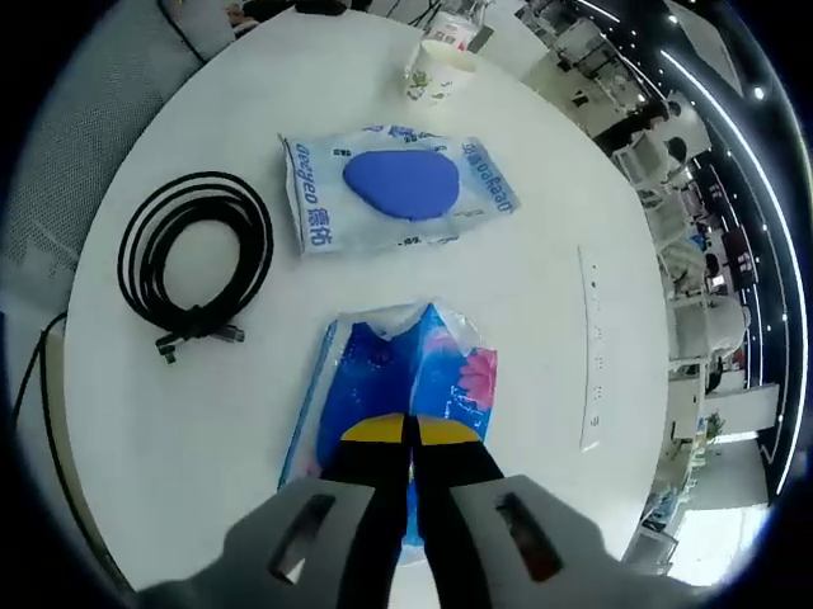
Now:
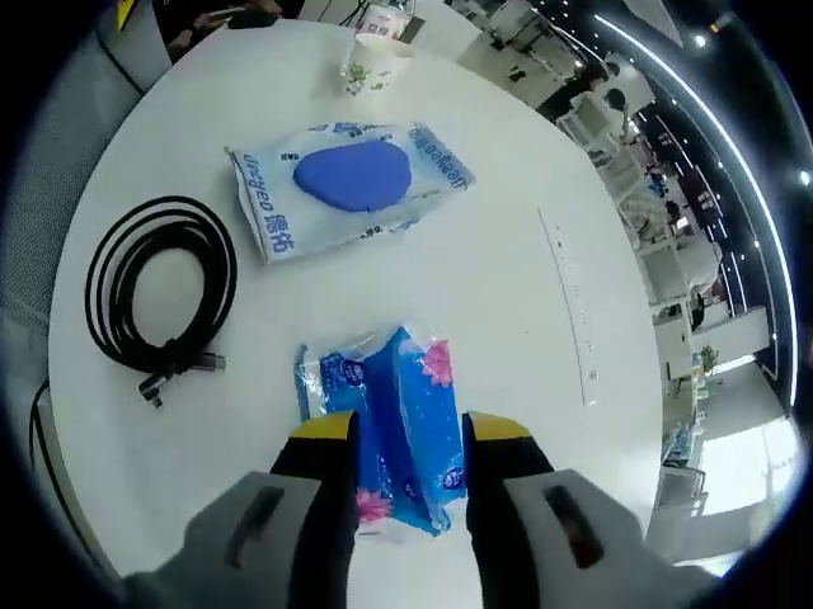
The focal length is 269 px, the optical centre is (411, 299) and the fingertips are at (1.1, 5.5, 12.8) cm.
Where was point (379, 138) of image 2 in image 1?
[433, 148]
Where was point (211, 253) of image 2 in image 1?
[249, 230]
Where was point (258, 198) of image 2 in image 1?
[304, 189]
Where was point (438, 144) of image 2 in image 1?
[491, 163]
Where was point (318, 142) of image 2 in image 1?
[372, 143]
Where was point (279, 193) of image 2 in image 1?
[326, 188]
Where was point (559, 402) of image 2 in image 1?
[556, 442]
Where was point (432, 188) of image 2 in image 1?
[477, 208]
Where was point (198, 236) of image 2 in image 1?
[239, 212]
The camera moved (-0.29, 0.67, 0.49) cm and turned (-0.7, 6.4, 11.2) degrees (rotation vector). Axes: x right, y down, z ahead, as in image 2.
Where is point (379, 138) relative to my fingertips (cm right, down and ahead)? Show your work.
In image 1: (433, 148)
Lens distortion: too large to triangulate
Depth ≈ 23.4 cm
Right of the camera ≈ -3.2 cm
Down from the camera ≈ -16.2 cm
Offset = (right, down, depth) - fingertips = (-3.2, -16.2, 23.4) - (1.1, 5.5, 12.8) = (-4.3, -21.7, 10.6) cm
Would closing now pinch that exact spot? no
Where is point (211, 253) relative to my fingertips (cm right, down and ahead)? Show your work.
In image 1: (249, 230)
Lens distortion: too large to triangulate
Depth ≈ 13.5 cm
Right of the camera ≈ -12.8 cm
Down from the camera ≈ -3.0 cm
Offset = (right, down, depth) - fingertips = (-12.8, -3.0, 13.5) - (1.1, 5.5, 12.8) = (-13.9, -8.5, 0.7) cm
Would closing now pinch that exact spot? no
